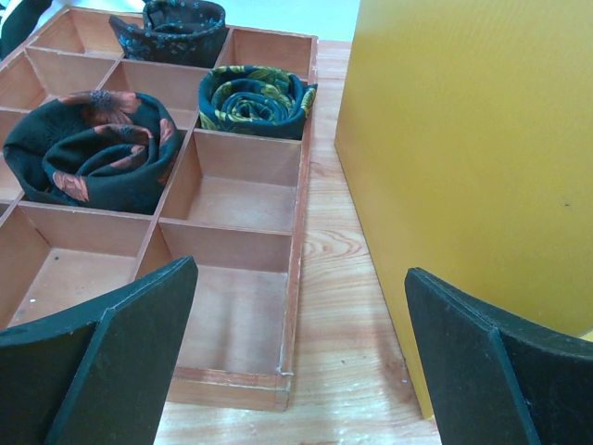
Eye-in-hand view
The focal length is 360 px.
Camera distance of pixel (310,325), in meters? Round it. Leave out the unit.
0.23
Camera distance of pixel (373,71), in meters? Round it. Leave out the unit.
0.23
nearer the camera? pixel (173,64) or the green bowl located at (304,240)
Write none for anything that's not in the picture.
none
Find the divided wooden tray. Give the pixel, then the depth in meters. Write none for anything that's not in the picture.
(298,222), 0.22 m
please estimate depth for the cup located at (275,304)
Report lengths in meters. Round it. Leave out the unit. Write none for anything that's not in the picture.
none
